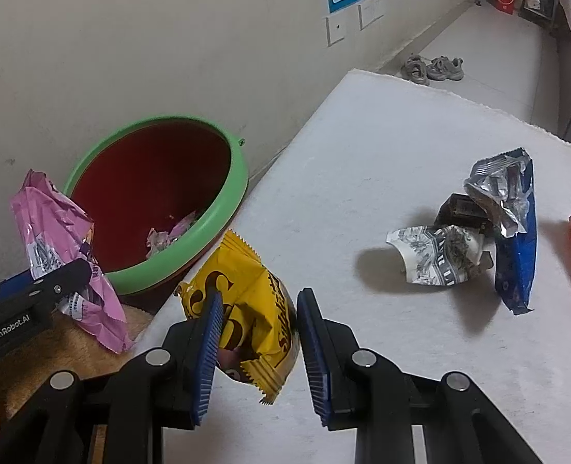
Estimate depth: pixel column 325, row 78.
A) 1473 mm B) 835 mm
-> B
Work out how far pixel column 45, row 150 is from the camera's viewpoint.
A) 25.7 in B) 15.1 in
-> B
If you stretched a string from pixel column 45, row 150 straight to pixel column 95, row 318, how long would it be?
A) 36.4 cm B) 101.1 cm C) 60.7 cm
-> A
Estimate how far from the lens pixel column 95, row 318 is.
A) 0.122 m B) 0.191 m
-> B
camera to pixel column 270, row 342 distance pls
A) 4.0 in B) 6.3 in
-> A
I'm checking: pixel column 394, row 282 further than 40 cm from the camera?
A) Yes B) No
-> B
